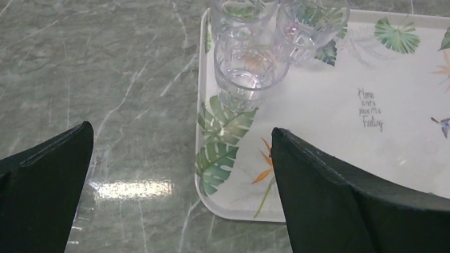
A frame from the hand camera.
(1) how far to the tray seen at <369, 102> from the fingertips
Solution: 36.9 cm
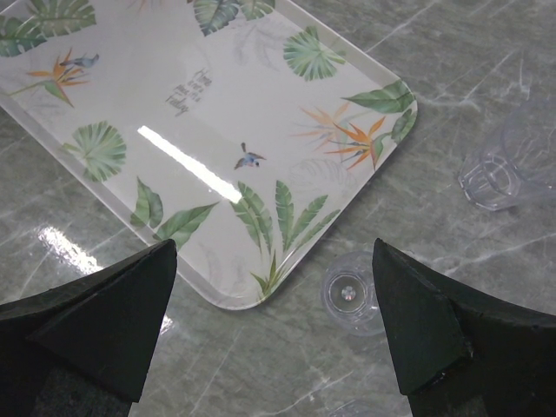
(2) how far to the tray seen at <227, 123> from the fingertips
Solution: 25.0 cm
